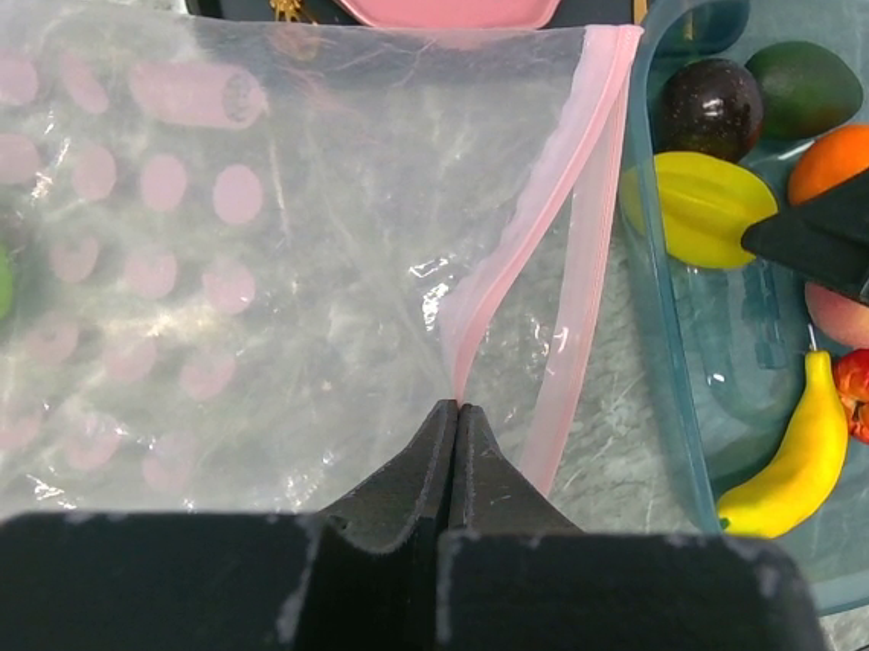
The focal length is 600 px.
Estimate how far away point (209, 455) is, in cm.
30.6
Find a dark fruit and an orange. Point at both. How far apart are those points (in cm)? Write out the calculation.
Dark fruit: at (709, 104), depth ≈ 34.2 cm
Orange: at (856, 147), depth ≈ 36.9 cm
Offset in the image plane ≈ 10.3 cm
Depth offset = 36.9 - 34.2 = 2.7 cm
Distance = sqrt(offset in the image plane^2 + depth offset^2) = sqrt(10.3^2 + 2.7^2) = 10.6 cm
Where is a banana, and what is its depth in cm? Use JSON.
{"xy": [767, 505], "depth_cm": 32.9}
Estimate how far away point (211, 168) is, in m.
0.309
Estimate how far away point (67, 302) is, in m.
0.288
